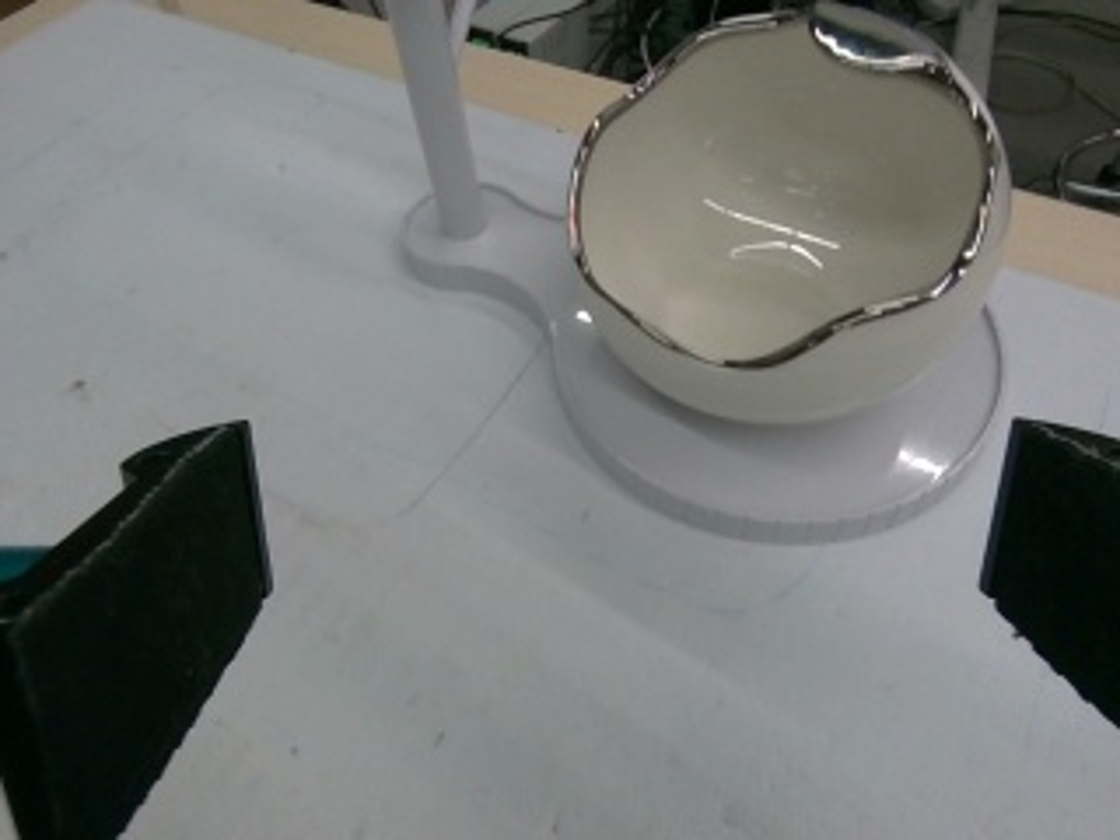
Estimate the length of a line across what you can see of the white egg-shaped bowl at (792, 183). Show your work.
True size ≈ 12.1 cm
Edges: (619, 354), (961, 81)
Size in pixels = √((961 - 619)² + (354 - 81)²) = 438 px
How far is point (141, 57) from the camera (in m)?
0.488
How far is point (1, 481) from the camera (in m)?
0.300
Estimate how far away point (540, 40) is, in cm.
145.5
